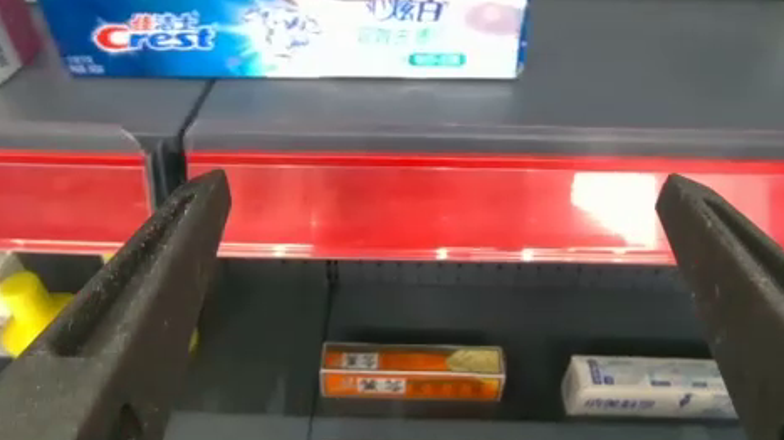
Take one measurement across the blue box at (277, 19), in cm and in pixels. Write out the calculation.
True span ≈ 17.9 cm
Edges: (47, 18), (524, 21)
Span in the image = √((524 − 47)² + (21 − 18)²) = 477 px
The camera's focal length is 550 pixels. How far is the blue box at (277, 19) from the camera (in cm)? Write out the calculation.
Distance = focal length × true span / span in the image = 550 × 17.9 / 477 = 20.6 cm
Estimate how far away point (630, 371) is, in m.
0.505
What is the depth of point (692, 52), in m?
0.261
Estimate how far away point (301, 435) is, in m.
0.509
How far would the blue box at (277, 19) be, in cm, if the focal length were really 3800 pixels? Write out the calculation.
Distance = focal length × true span / span in the image = 3800 × 17.9 / 477 = 142.6 cm
